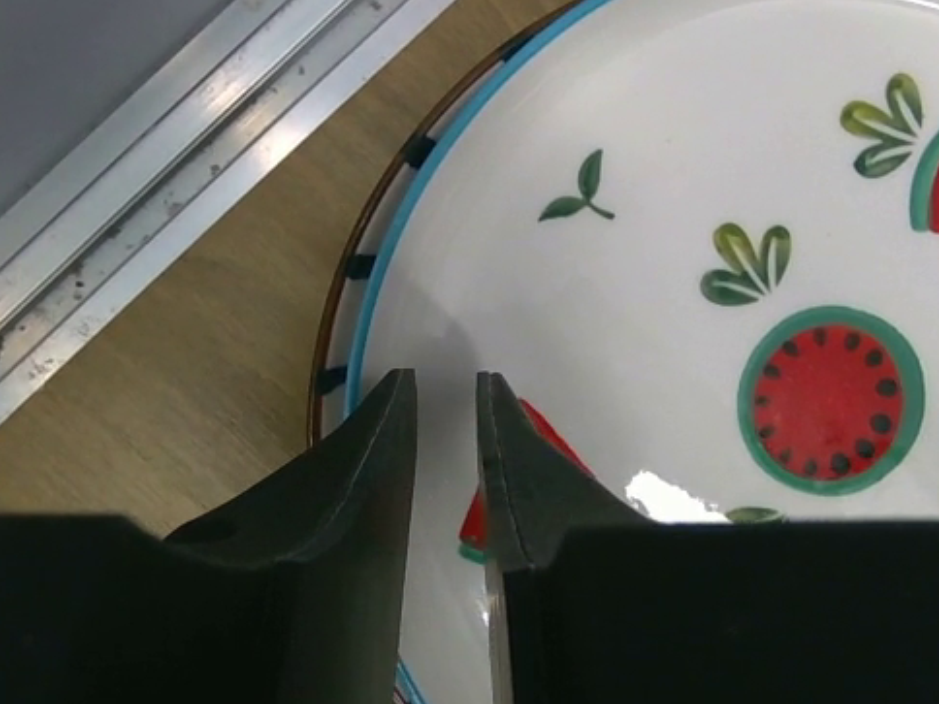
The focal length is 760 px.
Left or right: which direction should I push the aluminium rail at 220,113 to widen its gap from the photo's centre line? left
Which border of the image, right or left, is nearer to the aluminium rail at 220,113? left
